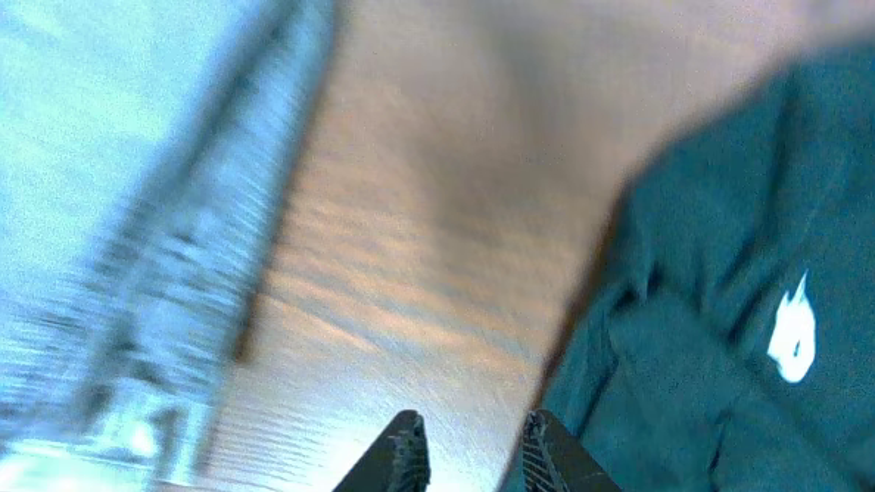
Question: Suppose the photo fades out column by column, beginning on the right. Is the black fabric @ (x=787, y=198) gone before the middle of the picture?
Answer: yes

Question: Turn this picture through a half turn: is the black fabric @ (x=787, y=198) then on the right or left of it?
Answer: left

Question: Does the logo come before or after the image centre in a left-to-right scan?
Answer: after

